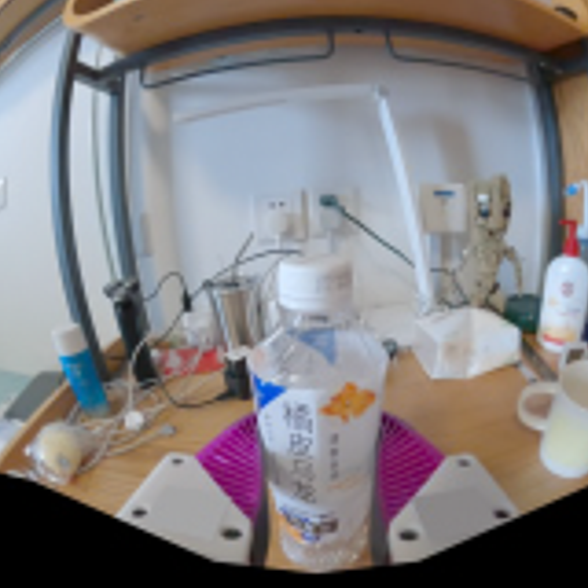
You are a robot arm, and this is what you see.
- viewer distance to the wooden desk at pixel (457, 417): 0.294 m
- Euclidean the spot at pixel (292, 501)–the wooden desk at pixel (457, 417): 0.254 m
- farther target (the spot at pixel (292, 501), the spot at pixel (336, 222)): the spot at pixel (336, 222)
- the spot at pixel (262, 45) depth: 0.413 m
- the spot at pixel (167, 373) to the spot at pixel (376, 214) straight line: 0.430 m
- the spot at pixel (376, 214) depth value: 0.527 m
